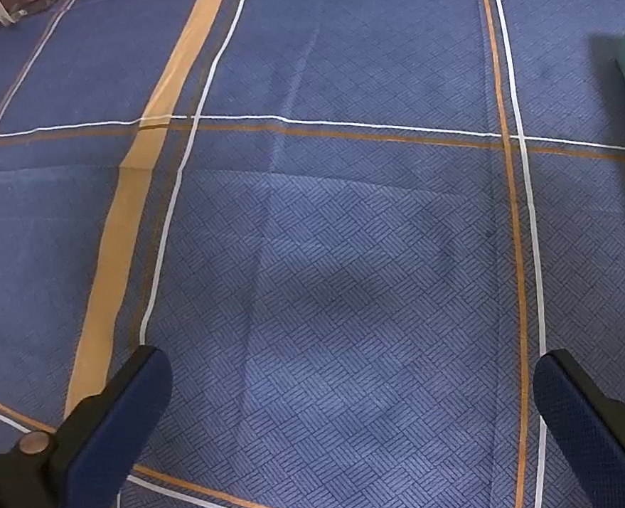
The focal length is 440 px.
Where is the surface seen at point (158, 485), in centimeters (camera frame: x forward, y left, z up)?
(18.5, 7.7, -11.5)

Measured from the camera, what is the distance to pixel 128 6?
1.114 ft

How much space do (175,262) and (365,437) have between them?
131 mm

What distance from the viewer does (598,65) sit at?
0.228 meters

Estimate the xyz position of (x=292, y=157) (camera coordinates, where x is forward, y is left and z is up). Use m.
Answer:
(0.240, 0.011, 0.053)

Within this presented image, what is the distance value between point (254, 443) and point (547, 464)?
5.23 inches

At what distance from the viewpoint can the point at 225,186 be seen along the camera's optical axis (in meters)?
0.240

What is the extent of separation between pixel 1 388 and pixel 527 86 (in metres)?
0.385

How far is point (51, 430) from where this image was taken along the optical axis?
204 millimetres

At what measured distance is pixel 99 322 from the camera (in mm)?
223

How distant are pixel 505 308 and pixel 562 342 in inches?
1.32

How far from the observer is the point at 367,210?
220 millimetres

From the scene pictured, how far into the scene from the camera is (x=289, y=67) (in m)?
0.267

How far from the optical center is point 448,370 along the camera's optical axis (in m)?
0.185

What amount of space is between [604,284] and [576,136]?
0.090 metres

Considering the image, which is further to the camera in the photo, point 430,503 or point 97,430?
point 430,503

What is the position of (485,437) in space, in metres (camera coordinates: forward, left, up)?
(0.170, -0.074, -0.082)

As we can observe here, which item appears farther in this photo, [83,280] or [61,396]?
[83,280]

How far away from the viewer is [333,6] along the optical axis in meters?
0.284

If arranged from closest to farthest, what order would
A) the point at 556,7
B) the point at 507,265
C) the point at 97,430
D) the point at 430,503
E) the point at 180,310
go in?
the point at 97,430 → the point at 430,503 → the point at 507,265 → the point at 180,310 → the point at 556,7

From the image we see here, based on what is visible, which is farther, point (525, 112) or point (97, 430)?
point (525, 112)

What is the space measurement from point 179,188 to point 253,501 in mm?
173

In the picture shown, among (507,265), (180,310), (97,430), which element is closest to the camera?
(97,430)
